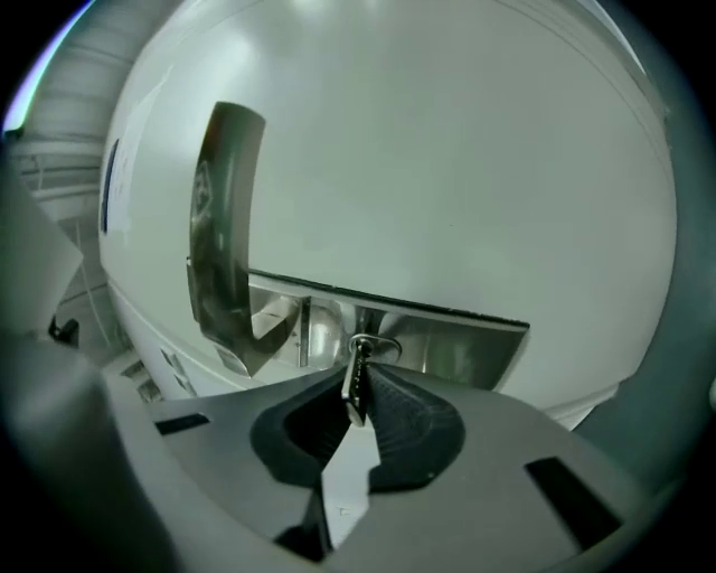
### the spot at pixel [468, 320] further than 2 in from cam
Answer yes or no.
yes

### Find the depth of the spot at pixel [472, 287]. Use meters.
0.113

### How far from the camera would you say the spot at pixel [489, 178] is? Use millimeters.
91

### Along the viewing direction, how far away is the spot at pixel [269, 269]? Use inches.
5.1

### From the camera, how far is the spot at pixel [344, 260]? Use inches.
4.7

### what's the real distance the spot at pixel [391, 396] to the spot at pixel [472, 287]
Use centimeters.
9.5

